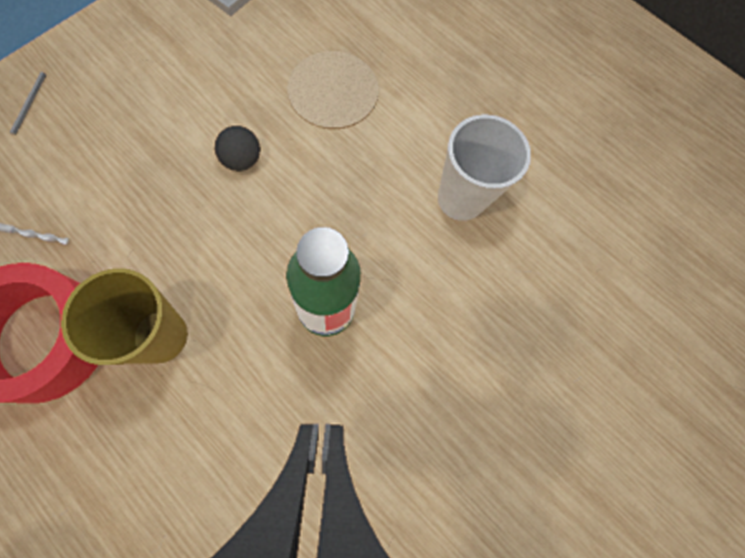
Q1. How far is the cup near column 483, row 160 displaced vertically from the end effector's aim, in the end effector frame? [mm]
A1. 54 millimetres up.

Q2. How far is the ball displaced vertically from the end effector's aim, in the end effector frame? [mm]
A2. 66 millimetres up.

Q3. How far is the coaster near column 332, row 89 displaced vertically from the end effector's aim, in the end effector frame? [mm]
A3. 119 millimetres up.

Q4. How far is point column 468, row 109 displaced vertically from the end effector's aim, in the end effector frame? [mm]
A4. 99 millimetres up.

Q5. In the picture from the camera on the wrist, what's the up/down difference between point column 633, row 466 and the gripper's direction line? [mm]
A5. 187 millimetres down.

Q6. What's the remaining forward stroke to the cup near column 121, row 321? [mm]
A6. Roughly 220 millimetres.

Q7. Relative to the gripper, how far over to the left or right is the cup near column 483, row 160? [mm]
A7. 126 millimetres to the right.

